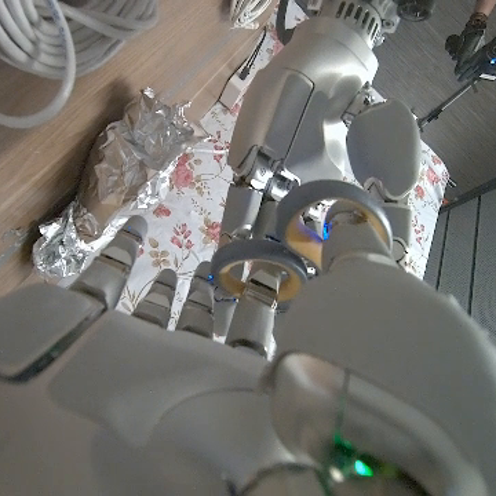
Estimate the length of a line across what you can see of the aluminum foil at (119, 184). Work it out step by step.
Physical size ≈ 25.0 cm
Edge pixels: (56, 276), (174, 104)
Size in the image = √((174 − 56)² + (276 − 104)²) = 209 px
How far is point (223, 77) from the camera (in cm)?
77.2
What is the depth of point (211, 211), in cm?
76.6
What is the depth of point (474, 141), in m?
1.850
